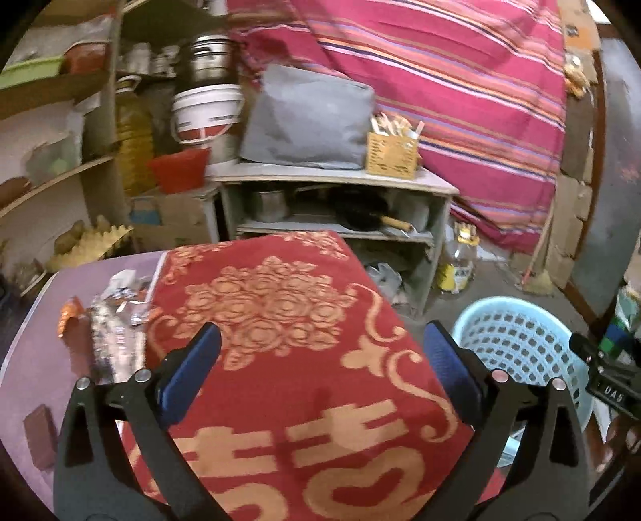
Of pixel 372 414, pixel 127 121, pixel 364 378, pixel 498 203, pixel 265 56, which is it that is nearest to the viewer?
pixel 372 414

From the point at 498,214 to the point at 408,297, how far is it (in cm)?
70.0

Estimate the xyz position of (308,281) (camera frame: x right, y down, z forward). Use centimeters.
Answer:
(-1.7, 3.8, 35.6)

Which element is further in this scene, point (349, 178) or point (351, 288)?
point (349, 178)

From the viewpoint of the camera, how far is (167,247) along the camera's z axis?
71.5 centimetres

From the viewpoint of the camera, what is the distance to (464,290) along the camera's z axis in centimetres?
110.4

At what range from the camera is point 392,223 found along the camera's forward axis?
689 millimetres

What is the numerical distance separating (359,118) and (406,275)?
0.666m

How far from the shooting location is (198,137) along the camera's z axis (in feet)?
2.580

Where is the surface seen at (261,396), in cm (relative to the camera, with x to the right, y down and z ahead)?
(-5.6, 13.4, 20.3)

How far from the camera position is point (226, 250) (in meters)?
0.424

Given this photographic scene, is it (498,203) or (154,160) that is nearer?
(154,160)

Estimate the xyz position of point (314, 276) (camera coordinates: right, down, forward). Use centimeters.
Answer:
(-0.9, 3.2, 36.6)

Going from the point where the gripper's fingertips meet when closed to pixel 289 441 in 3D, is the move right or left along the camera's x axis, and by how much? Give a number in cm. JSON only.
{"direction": "left", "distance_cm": 2.6}

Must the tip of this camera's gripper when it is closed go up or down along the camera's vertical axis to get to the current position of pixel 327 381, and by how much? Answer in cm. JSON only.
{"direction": "down", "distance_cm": 8.8}

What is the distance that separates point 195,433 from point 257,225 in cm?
76.4

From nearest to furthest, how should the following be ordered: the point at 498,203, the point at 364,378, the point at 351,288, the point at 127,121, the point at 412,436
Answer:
the point at 412,436, the point at 364,378, the point at 351,288, the point at 127,121, the point at 498,203

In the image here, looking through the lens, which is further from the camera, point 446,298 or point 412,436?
point 446,298

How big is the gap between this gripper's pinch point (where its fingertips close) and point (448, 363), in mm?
71

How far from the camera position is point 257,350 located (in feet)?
0.826

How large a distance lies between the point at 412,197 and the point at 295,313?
0.662m

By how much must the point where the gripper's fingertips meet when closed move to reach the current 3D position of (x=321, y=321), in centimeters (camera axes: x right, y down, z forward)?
(0.1, 4.4, 16.0)

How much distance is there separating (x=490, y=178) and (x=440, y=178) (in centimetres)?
46.9

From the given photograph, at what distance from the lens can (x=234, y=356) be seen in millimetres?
241

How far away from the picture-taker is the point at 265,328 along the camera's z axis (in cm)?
28.0

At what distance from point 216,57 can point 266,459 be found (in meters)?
1.087

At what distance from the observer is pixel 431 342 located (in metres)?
0.100
